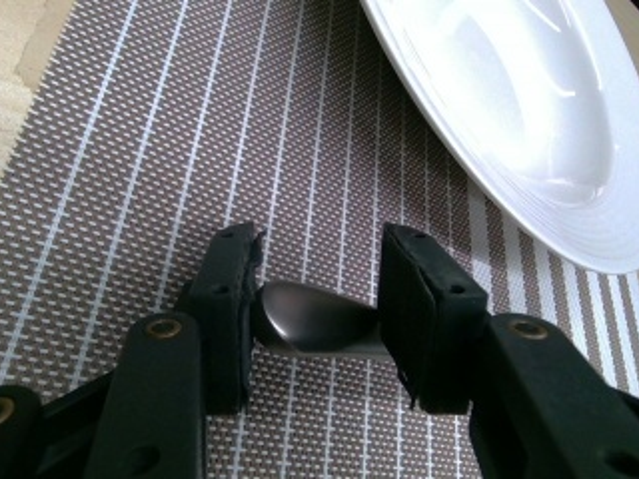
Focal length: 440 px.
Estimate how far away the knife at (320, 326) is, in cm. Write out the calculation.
Actual size ≈ 1.4 cm
Edge pixels: (319, 353), (322, 289)
Size in the image = sqrt((322 - 319)^2 + (353 - 289)^2) = 64 px
Distance from the camera = focal length * actual size / size in the image = 440 * 1.4 / 64 = 9.6 cm
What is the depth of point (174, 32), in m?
0.123
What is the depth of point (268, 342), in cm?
8.5
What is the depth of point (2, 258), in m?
0.086
